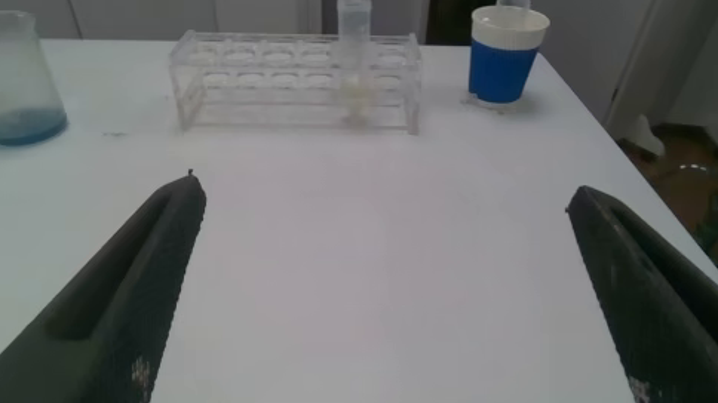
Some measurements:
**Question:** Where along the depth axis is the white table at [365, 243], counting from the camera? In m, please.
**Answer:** Estimated at 0.358 metres.

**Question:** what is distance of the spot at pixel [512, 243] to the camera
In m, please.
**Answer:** Estimated at 0.362 metres.

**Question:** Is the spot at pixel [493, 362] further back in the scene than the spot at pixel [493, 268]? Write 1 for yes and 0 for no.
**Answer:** 0

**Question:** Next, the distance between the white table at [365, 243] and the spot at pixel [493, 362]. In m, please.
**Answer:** Somewhere around 0.123 metres.

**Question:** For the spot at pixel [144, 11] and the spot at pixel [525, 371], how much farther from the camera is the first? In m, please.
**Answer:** That's about 1.069 metres.

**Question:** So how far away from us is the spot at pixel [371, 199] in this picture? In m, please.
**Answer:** It's roughly 0.400 metres from the lens.

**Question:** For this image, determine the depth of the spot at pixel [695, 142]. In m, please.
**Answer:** The spot at pixel [695, 142] sits about 1.846 metres away.

